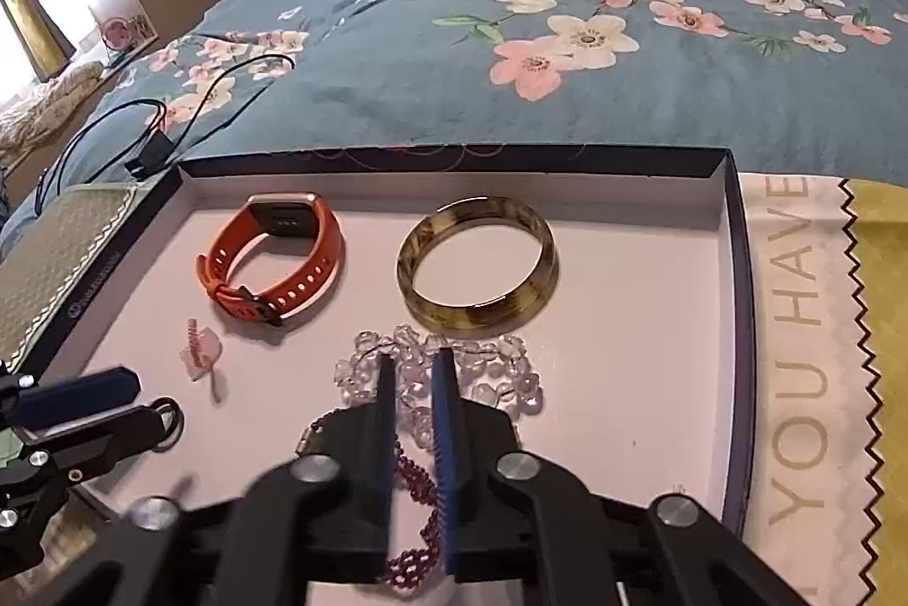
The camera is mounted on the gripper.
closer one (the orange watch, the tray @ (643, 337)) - the tray
